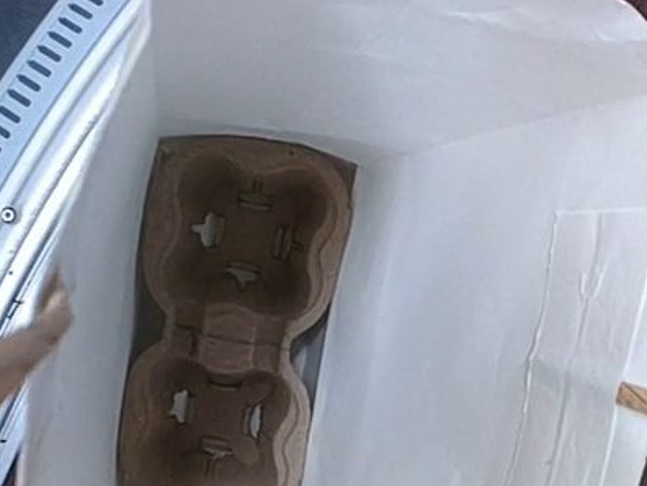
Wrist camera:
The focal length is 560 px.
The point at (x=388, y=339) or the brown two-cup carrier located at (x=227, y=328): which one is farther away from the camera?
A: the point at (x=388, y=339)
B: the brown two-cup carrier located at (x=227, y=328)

B

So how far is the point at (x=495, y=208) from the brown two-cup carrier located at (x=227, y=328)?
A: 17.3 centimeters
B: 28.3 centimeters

A

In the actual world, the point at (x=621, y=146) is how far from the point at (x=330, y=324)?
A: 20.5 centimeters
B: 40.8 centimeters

A

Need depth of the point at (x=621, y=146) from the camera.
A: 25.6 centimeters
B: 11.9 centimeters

B

